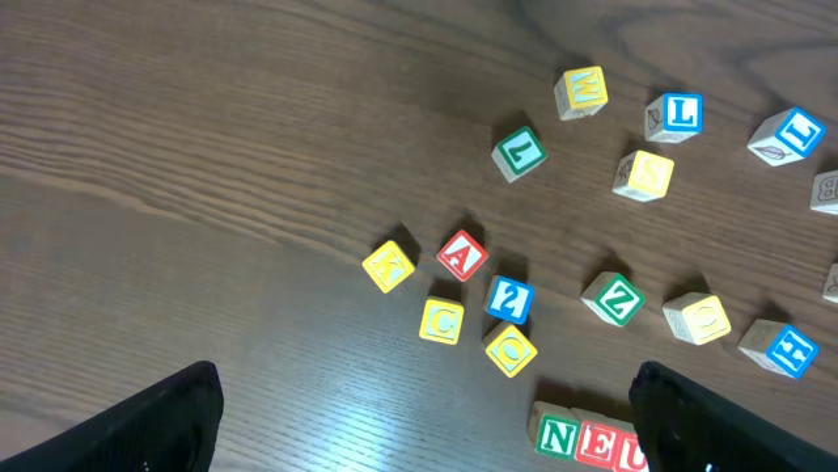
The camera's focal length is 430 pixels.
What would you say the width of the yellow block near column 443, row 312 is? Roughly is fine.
about 3 centimetres

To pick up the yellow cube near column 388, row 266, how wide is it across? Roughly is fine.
about 3 centimetres

